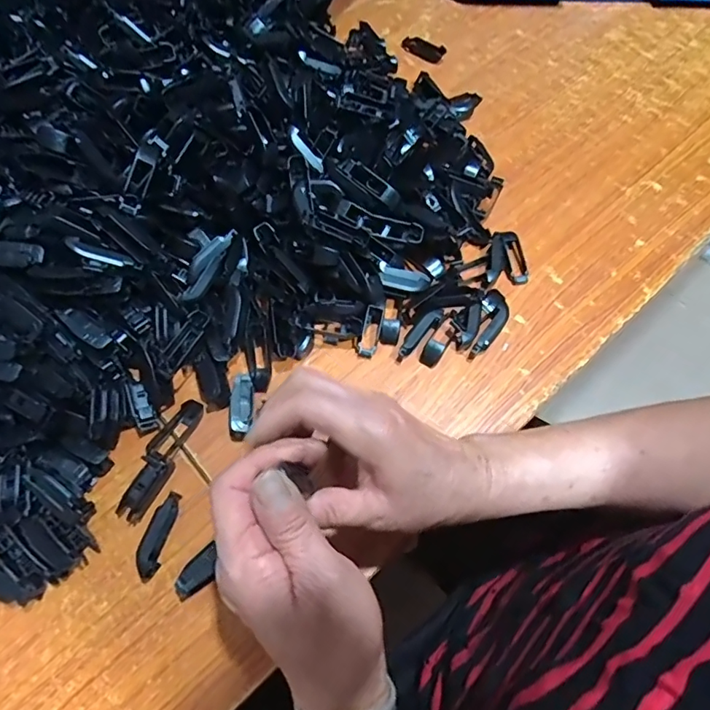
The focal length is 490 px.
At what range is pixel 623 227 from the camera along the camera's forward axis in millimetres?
460

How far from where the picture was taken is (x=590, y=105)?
0.529 meters

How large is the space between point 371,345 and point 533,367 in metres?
0.133

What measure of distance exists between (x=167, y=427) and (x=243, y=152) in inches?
9.42

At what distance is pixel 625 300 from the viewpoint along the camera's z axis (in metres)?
0.425

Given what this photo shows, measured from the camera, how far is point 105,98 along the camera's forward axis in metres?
0.397

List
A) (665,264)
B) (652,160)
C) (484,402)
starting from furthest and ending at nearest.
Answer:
(652,160), (665,264), (484,402)

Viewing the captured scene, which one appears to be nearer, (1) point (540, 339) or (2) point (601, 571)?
(2) point (601, 571)

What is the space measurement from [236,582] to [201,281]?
237 mm

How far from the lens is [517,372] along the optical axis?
1.305 ft

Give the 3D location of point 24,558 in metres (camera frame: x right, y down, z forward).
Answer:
(-0.218, 0.134, 0.325)

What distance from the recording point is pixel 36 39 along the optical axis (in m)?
0.425

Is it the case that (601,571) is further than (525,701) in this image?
Yes

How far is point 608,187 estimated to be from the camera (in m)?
0.477

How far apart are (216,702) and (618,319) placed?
411 mm

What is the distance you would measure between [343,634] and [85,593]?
21.4cm

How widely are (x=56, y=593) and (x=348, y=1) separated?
2.314ft

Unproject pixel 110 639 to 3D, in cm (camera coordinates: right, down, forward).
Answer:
(-16.0, 18.7, 32.3)

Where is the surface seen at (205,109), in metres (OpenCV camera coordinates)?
(-0.124, -0.205, 0.411)

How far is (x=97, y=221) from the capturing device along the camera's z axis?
1.206 ft

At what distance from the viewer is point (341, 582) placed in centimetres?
22.8

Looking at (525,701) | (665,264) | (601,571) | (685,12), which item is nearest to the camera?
(525,701)

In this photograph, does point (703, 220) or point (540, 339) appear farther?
point (703, 220)
